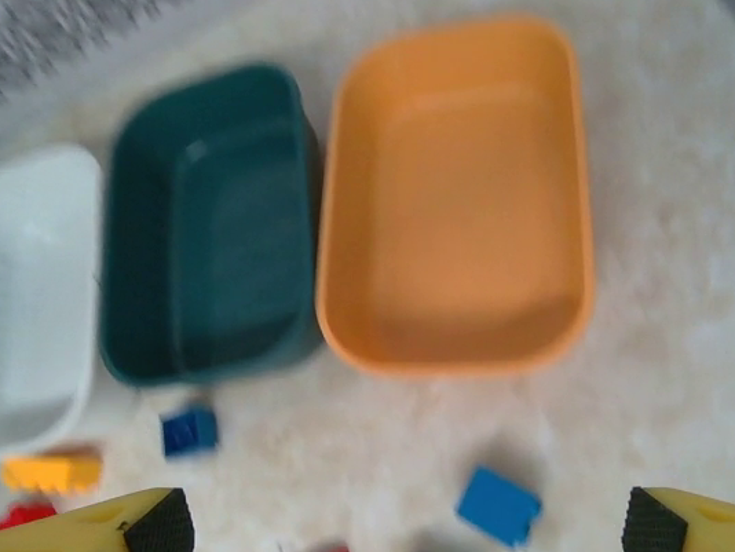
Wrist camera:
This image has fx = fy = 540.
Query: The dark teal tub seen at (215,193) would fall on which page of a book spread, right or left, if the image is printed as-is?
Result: left
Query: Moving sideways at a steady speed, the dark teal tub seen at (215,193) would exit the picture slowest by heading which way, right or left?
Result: right
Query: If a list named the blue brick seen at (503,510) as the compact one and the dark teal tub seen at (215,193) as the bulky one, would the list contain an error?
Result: no
